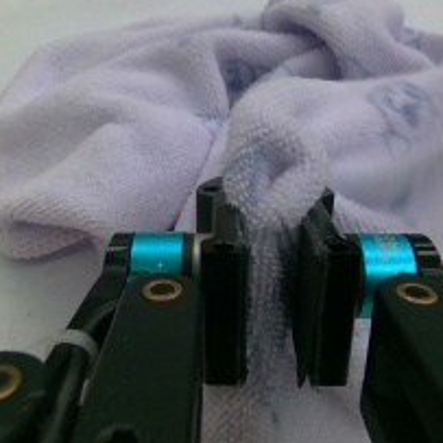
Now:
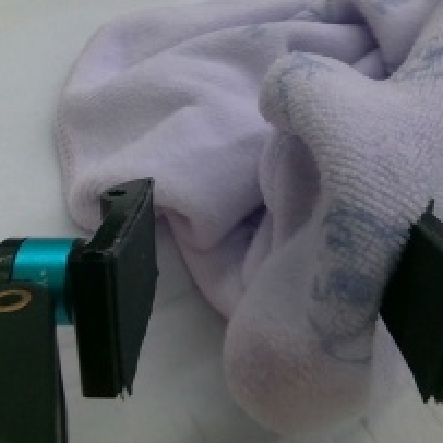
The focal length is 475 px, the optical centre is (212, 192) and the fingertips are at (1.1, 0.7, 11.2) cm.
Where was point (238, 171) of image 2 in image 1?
[159, 187]
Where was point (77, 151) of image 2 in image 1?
[2, 175]
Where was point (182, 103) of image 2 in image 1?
[103, 120]
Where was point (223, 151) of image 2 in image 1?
[143, 168]
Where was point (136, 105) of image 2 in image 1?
[59, 125]
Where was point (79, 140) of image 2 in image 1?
[4, 163]
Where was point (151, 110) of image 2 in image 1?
[74, 128]
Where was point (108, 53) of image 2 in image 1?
[42, 79]
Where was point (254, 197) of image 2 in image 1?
[174, 214]
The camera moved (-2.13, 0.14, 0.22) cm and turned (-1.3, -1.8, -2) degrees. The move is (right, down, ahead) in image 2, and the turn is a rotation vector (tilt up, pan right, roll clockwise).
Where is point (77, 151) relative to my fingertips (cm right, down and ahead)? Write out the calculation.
Match in image 1: (2, 175)
Lens distortion: small
Corrected for the turn = (2, 175) rotated by (1.3, 1.8, 2) degrees = (20, 158)
Disparity in x = 20 - 77 = -57 px
Pixels from centre = 20 - 212 = -192 px
Depth = (focal length * move right - pixels from centre * move ahead) / disparity = (475 * (-2.13) - (-192) * 0.22) / (-57) = (-1011.75 - (-42.24)) / (-57) = -969.51 / (-57) = 17.0 cm
Right of the camera = (x - centre x) * depth / focal length = (77 - 212) * 17.0 / 475 = -4.8 cm
Down from the camera = (y - centre y) * depth / focal length = (151 - 192) * 17.0 / 475 = -1.5 cm
From the fingertips = (right, down, depth) - fingertips = (-4.8, -1.5, 17.0) - (1.1, 0.7, 11.2) = (-5.9, -2.2, 5.8) cm
Between the fingers? no
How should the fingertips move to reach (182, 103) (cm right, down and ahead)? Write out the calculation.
Match in image 1: (103, 120)
Lens distortion: small
Corrected for the turn = (103, 120) rotated by (1.3, 1.8, 2) degrees = (121, 106)
Disparity in x = 121 - 182 = -61 px
Pixels from centre = 121 - 212 = -91 px
Depth = (focal length * move right - pixels from centre * move ahead) / disparity = (475 * (-2.13) - (-91) * 0.22) / (-61) = (-1011.75 - (-20.02)) / (-61) = -991.73 / (-61) = 16.3 cm
Right of the camera = (x - centre x) * depth / focal length = (182 - 212) * 16.3 / 475 = -1.0 cm
Down from the camera = (y - centre y) * depth / focal length = (103 - 192) * 16.3 / 475 = -3.1 cm
From the fingertips = (right, down, depth) - fingertips = (-1.0, -3.1, 16.3) - (1.1, 0.7, 11.2) = (-2.1, -3.8, 5.1) cm
Between the fingers? no
